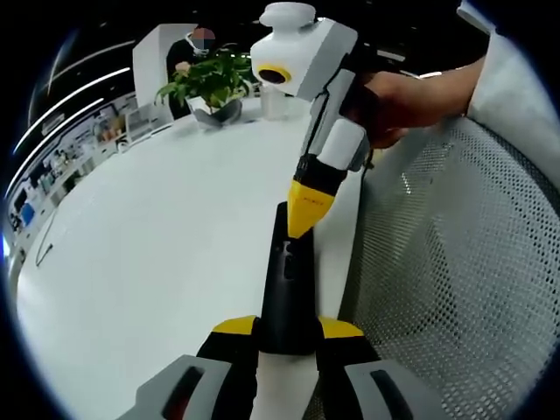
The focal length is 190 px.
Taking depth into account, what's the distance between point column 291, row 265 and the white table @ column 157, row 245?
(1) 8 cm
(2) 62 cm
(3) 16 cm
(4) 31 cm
(3) 16 cm
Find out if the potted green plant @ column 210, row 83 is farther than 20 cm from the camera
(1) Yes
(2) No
(1) Yes
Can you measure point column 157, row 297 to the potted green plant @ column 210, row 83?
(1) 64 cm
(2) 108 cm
(1) 64 cm
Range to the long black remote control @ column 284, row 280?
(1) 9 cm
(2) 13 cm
(2) 13 cm
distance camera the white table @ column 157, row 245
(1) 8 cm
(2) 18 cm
(2) 18 cm
